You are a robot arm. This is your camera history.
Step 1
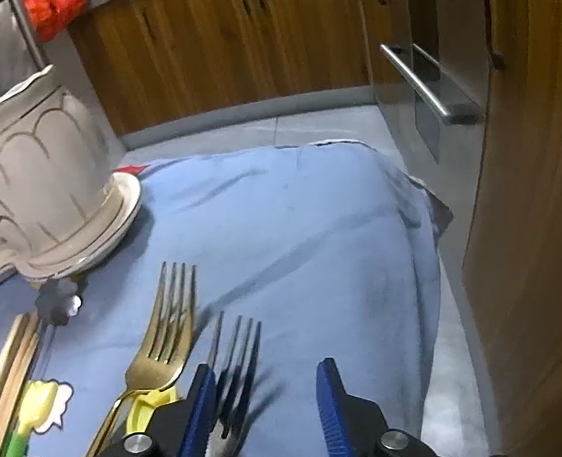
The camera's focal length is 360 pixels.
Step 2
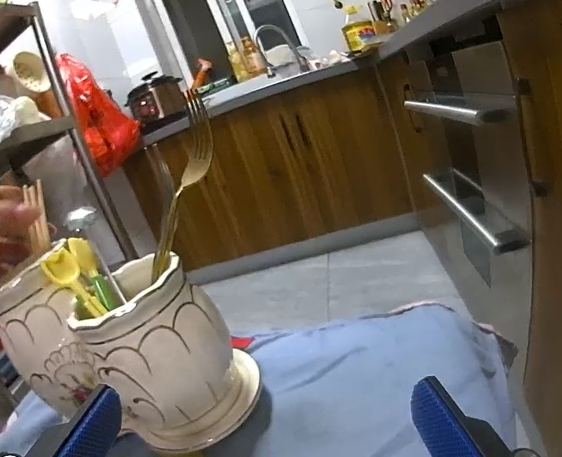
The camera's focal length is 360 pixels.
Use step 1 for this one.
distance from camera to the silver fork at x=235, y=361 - 13.7 cm.
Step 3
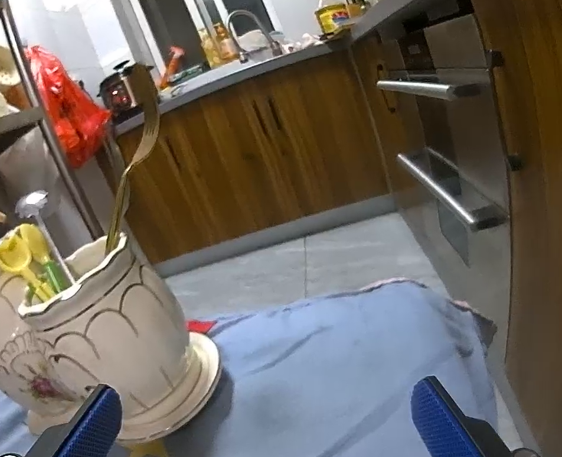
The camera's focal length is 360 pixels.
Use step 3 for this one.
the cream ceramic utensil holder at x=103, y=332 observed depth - 16.0 cm.
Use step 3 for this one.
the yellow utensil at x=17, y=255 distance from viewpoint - 18.3 cm.
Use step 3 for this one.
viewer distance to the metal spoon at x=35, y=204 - 20.7 cm.
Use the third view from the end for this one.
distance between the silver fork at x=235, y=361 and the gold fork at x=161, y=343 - 3.6 cm.
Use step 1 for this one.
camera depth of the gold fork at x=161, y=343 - 14.7 cm.
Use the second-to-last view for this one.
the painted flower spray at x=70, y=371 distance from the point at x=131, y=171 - 156.3 cm.
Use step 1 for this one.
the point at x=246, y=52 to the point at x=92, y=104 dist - 73.8 cm.
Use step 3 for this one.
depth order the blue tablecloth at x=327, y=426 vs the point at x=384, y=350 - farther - The point at x=384, y=350.
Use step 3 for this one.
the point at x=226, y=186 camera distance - 157.2 cm.
